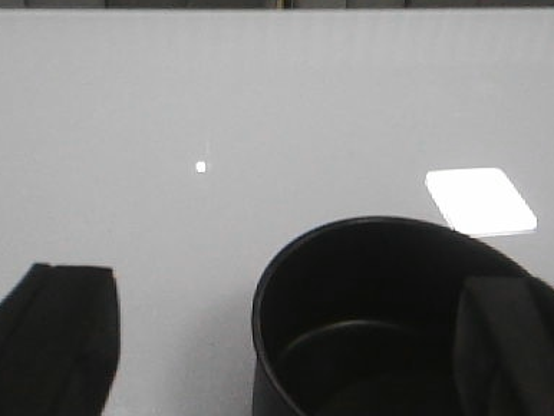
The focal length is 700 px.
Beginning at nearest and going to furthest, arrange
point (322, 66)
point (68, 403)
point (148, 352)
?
point (68, 403), point (148, 352), point (322, 66)

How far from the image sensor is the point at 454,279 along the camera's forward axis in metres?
0.43

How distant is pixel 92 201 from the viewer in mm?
559

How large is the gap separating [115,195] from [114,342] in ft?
1.54

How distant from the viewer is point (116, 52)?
2.443 feet

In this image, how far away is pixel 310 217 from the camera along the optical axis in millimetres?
566

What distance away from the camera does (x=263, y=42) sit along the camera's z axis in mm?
795

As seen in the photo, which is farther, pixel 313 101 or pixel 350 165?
pixel 313 101

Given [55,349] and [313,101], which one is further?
[313,101]

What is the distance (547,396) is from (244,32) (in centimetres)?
76.2

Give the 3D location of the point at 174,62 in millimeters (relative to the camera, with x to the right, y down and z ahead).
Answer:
(-109, -155, 740)

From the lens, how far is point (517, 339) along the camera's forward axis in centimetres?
9.4

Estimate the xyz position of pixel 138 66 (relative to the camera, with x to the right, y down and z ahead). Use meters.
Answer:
(-0.144, -0.147, 0.728)

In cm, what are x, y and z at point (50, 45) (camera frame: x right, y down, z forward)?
(-24.0, -17.3, 74.4)

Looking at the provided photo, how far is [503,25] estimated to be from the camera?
2.913ft

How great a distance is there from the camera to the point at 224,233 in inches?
21.34

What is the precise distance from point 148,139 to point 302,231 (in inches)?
6.89

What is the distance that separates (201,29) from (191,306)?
42.1 cm

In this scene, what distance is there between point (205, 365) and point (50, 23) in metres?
0.49

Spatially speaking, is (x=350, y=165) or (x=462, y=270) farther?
(x=350, y=165)

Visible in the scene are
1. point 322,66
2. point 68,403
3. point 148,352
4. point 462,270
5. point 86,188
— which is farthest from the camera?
point 322,66

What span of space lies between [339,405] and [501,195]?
0.894ft

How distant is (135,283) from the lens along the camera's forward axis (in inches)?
19.55
